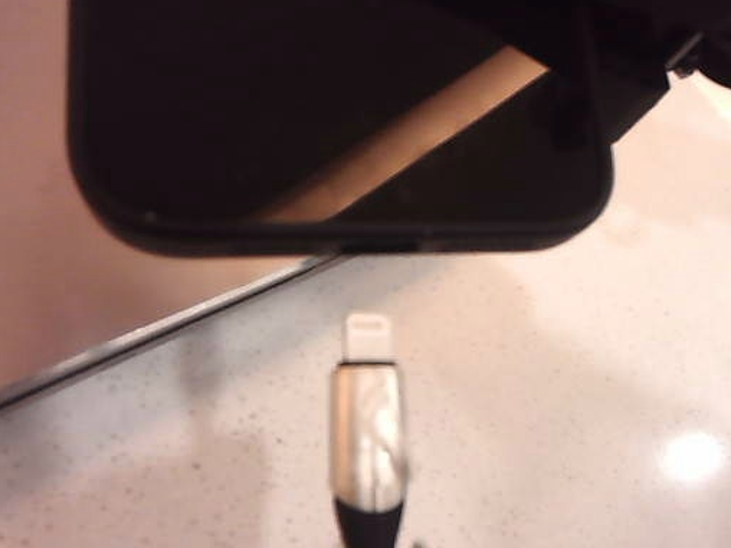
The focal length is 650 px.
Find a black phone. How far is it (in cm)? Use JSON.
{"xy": [265, 105], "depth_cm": 9.2}
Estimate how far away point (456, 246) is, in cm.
9.8
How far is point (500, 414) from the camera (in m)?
0.24
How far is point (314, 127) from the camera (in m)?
0.09
